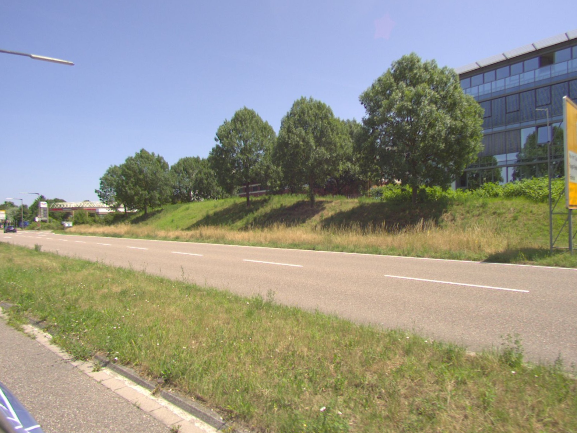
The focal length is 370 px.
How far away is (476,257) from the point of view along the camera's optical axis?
1125 cm

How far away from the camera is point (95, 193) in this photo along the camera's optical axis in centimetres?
6519

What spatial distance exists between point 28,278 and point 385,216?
21.1 m

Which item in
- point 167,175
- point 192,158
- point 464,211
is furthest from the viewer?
point 192,158

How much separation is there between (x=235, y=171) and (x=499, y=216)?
25333 mm

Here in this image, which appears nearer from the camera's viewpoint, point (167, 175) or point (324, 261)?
point (324, 261)

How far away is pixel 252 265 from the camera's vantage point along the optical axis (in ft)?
40.4

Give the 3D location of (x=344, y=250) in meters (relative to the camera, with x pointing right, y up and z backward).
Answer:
(2.27, -1.34, -15.01)

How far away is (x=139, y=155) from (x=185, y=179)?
10.0m

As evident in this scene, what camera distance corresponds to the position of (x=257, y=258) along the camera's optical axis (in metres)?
14.1

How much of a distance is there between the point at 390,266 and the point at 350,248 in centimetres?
485

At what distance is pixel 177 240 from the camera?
26.4 meters

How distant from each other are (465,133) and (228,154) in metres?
22.3

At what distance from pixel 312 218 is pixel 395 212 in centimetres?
728

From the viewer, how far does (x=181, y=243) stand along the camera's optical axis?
25.2m

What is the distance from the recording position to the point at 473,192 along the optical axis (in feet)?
87.7

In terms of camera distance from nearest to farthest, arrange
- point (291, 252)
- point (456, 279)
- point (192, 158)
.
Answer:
point (456, 279)
point (291, 252)
point (192, 158)

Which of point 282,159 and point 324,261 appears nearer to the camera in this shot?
point 324,261

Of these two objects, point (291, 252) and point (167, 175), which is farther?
point (167, 175)

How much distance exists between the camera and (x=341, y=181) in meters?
37.6

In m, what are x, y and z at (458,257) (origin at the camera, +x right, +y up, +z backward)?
(5.44, -1.29, -11.69)

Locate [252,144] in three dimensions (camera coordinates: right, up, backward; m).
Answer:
(-3.57, 6.85, -35.87)

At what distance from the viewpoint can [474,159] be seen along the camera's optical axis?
2296 centimetres
